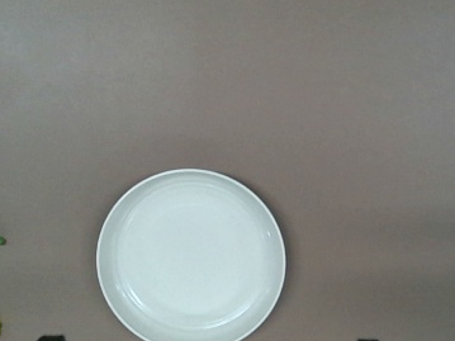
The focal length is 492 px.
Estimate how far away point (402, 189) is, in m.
0.52
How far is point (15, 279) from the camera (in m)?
0.55
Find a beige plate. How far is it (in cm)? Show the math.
Position in the image: (191, 261)
Edges: (96, 260), (287, 260)
Apparent span = 287 − 96 = 191 px
Actual span ≈ 20.0 cm
Distance from the camera = focal length × actual span / apparent span = 492 × 20.0 / 191 = 51.5 cm
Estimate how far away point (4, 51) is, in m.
0.52
